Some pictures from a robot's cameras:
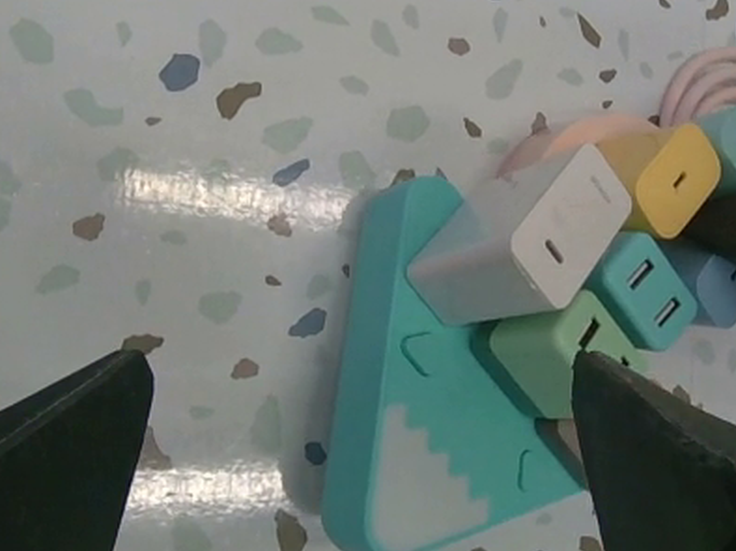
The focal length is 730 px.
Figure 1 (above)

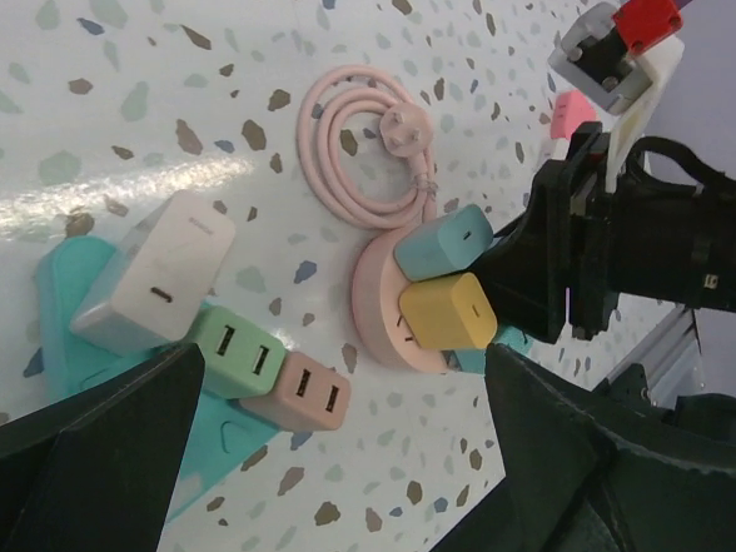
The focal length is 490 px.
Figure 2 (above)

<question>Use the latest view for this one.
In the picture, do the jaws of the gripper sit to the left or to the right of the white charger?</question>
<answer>right</answer>
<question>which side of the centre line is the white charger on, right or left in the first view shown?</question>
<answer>right</answer>
